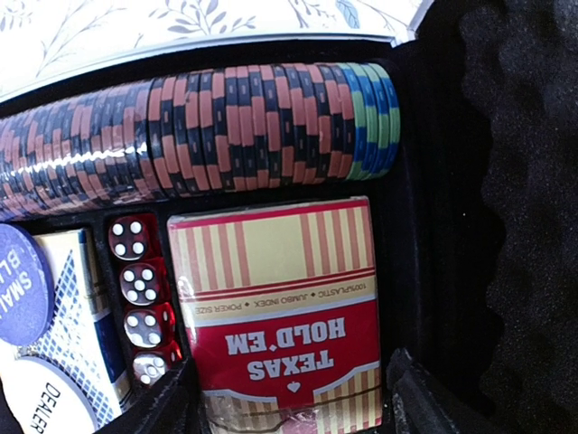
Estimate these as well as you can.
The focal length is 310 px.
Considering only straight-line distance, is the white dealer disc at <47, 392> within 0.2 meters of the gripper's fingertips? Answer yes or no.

Yes.

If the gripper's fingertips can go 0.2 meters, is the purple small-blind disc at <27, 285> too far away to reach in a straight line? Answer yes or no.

No.

